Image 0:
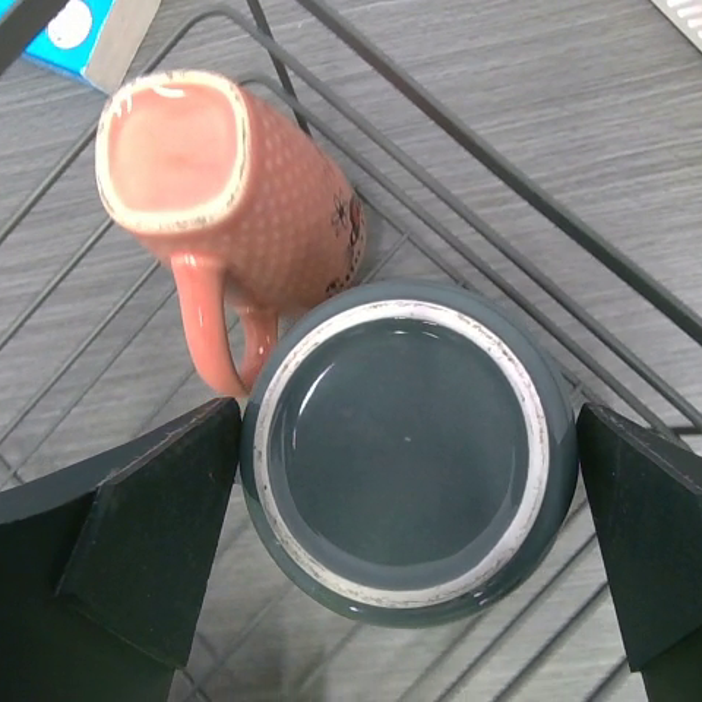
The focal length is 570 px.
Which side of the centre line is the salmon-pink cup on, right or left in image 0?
left

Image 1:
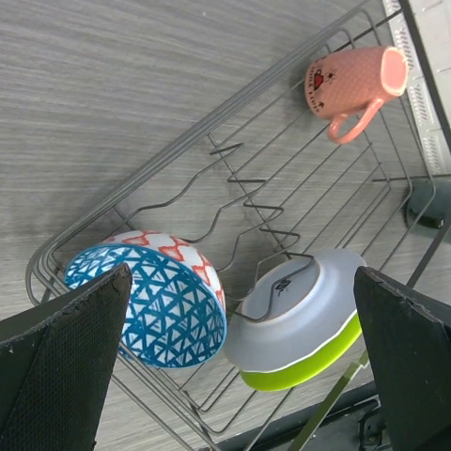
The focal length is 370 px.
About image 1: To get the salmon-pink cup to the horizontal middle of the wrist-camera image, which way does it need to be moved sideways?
left

